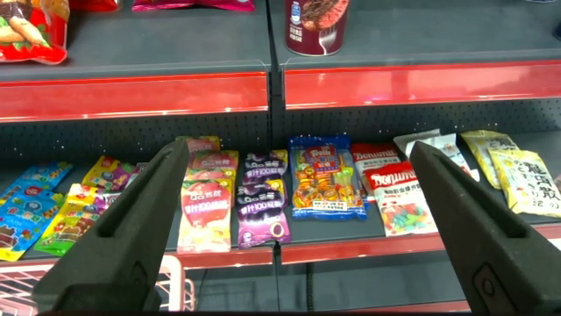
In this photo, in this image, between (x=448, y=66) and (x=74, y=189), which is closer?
(x=448, y=66)

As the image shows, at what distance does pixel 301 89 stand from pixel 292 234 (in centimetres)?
38.1

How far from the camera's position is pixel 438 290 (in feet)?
2.750

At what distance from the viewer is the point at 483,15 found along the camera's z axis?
419 mm

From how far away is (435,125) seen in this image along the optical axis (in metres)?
0.826

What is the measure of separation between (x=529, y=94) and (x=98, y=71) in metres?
0.506

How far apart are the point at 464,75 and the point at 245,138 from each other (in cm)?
56.6

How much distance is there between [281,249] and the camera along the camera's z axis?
0.618 metres

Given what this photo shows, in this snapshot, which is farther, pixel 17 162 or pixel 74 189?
pixel 17 162

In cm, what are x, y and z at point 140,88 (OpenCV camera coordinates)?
(-16.1, -8.4, 33.0)

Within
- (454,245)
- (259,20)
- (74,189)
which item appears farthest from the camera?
(74,189)

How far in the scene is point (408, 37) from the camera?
1.184 ft

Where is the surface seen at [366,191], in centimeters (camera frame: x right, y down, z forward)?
(20.6, 7.2, 69.1)

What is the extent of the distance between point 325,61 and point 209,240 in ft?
1.493

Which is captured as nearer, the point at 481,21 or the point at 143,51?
the point at 143,51

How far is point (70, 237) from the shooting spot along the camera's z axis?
0.653 metres

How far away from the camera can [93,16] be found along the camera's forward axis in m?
0.430

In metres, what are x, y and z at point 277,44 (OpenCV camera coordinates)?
(-0.004, -0.139, 0.341)

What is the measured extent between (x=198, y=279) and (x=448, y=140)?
77.9 centimetres

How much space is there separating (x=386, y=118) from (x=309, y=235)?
0.397 m

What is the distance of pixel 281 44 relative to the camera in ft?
1.124

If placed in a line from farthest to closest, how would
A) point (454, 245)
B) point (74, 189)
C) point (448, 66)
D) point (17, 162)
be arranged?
point (17, 162)
point (74, 189)
point (448, 66)
point (454, 245)

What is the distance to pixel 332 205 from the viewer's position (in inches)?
25.40
